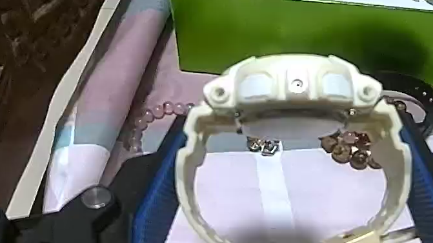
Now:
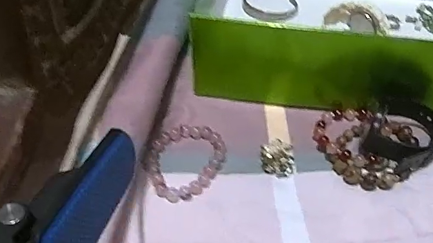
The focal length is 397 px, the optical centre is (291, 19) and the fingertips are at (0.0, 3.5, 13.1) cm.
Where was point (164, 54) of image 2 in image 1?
[148, 29]
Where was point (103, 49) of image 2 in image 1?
[79, 25]
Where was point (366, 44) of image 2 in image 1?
[360, 16]
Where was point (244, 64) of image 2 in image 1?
[232, 37]
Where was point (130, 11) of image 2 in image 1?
out of view
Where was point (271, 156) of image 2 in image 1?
[257, 133]
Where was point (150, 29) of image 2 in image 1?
[134, 5]
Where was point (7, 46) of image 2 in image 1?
out of view
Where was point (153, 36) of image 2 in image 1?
[136, 11]
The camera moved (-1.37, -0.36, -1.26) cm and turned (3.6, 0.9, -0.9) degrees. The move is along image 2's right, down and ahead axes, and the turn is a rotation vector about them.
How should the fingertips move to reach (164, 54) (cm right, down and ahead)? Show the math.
Match in image 1: (148, 29)
Lens distortion: too large to triangulate
Depth ≈ 27.9 cm
Right of the camera ≈ -9.2 cm
Down from the camera ≈ 2.6 cm
Offset = (right, down, depth) - fingertips = (-9.2, 2.6, 27.9) - (0.0, 3.5, 13.1) = (-9.2, -0.9, 14.8) cm
If I closed now, would that point be between the fingertips? no
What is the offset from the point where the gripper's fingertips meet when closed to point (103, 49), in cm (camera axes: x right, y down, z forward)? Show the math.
Match in image 1: (79, 25)
Lens distortion: too large to triangulate
Depth ≈ 21.6 cm
Right of the camera ≈ -11.1 cm
Down from the camera ≈ 1.8 cm
Offset = (right, down, depth) - fingertips = (-11.1, 1.8, 21.6) - (0.0, 3.5, 13.1) = (-11.1, -1.7, 8.5) cm
If I closed now, would that point be between the fingertips? no
